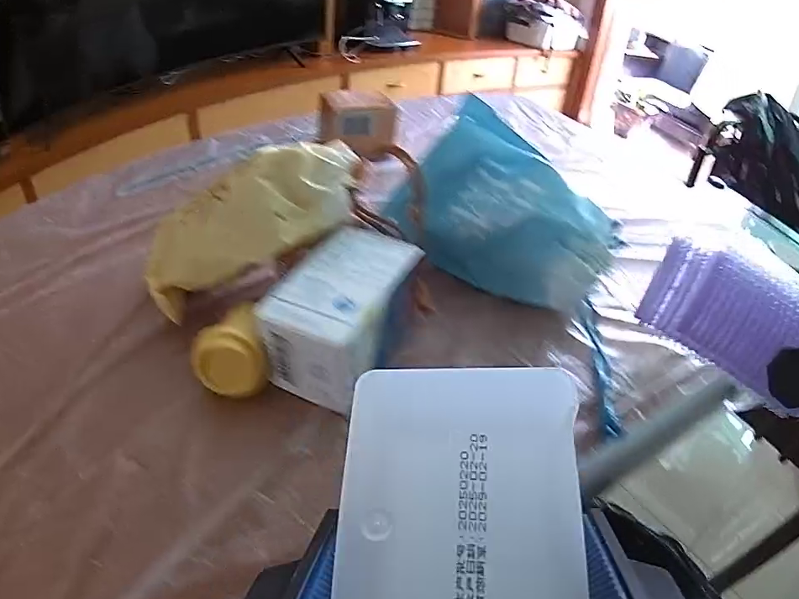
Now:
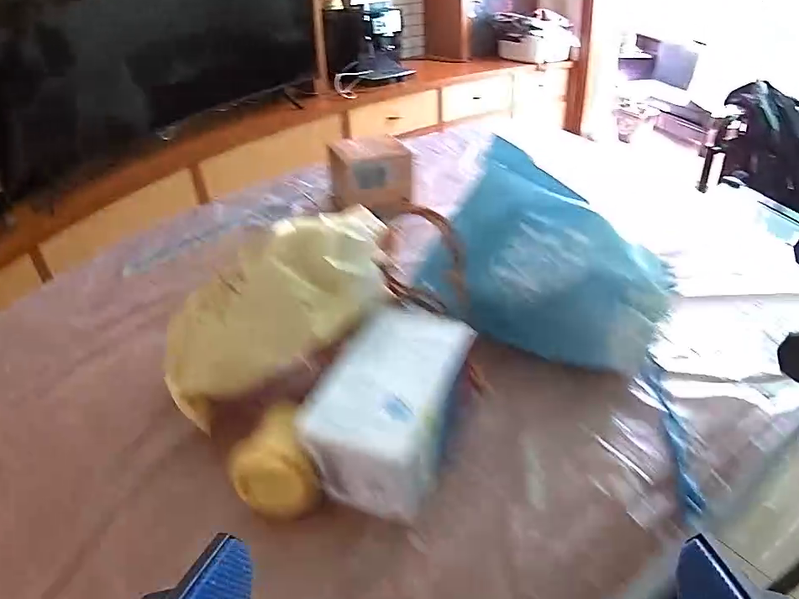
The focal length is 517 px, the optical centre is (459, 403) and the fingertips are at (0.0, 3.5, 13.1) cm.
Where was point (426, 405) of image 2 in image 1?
[371, 305]
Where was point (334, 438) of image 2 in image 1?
[286, 323]
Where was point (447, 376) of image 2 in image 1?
[392, 283]
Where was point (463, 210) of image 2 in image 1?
[431, 155]
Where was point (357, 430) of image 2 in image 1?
[307, 319]
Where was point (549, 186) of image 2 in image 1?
[509, 140]
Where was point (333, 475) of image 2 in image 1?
[281, 362]
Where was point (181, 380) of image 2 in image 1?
[160, 275]
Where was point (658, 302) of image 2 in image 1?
[598, 252]
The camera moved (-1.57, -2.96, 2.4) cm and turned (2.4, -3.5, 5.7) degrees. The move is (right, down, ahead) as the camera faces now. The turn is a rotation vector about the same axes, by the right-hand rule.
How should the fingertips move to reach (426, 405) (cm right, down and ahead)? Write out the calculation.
Match in image 1: (371, 305)
Lens distortion: small
With the camera's turn undone = (371, 305) rotated by (-2.4, 3.5, -5.7) degrees = (396, 336)
Disparity in y = 336 - 405 = -69 px
Pixels from centre = 336 - 403 = -67 px
Depth = (focal length × move down - pixels from centre × move ahead) / disparity = (517 × (-2.96) - (-67) × 2.4) / (-69) = (-1530.32 - (-160.8)) / (-69) = -1369.52 / (-69) = 19.8 cm
Right of the camera = (x - centre x) × depth / focal length = (426 - 459) × 19.8 / 517 = -1.3 cm
Down from the camera = (y - centre y) × depth / focal length = (405 - 403) × 19.8 / 517 = 0.1 cm
Offset = (right, down, depth) - fingertips = (-1.3, 0.1, 19.8) - (0.0, 3.5, 13.1) = (-1.3, -3.4, 6.7) cm
Would closing now pinch that exact spot? no
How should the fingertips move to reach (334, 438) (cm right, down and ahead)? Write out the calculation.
Match in image 1: (286, 323)
Lens distortion: small
With the camera's turn undone = (286, 323) rotated by (-2.4, 3.5, -5.7) degrees = (315, 362)
Disparity in y = 362 - 438 = -76 px
Pixels from centre = 362 - 403 = -41 px
Depth = (focal length × move down - pixels from centre × move ahead) / disparity = (517 × (-2.96) - (-41) × 2.4) / (-76) = (-1530.32 - (-98.4)) / (-76) = -1431.92 / (-76) = 18.8 cm
Right of the camera = (x - centre x) × depth / focal length = (334 - 459) × 18.8 / 517 = -4.5 cm
Down from the camera = (y - centre y) × depth / focal length = (438 - 403) × 18.8 / 517 = 1.3 cm
Offset = (right, down, depth) - fingertips = (-4.5, 1.3, 18.8) - (0.0, 3.5, 13.1) = (-4.5, -2.2, 5.7) cm
Would closing now pinch that exact spot? no
